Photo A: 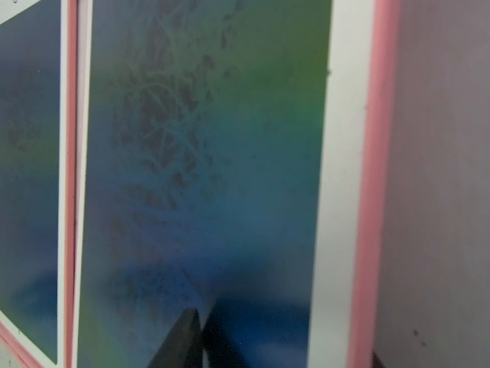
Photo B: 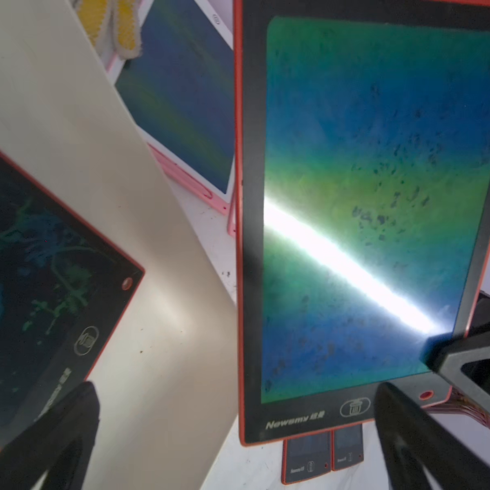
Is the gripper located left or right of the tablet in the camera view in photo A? right
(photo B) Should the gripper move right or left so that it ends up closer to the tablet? right
